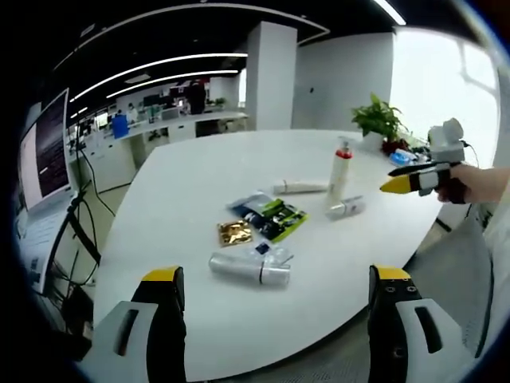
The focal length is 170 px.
**Is `depth(the potted plant at <378, 120>) - depth(the gold sachet at <235, 233>)` negative or positive?**
positive

**If someone looked at this image through the back of the sheet, on which side of the white tube at <301, 187> would they see the potted plant at <378, 120>, right or left?**
left

**Within the frame, could more equal-width items be lined up side by side to the right of the potted plant at <378, 120> than to its left?**
no

**Were the photo printed and hung upside down on a wall, which of the potted plant at <378, 120> or the silver bottle at <249, 269> would be seen nearer the ceiling?**
the silver bottle

**Which wording, closer to or farther from, turns 'the gold sachet at <235, 233> is ___ the lens than the potted plant at <378, 120>' into a correct statement?**
closer to

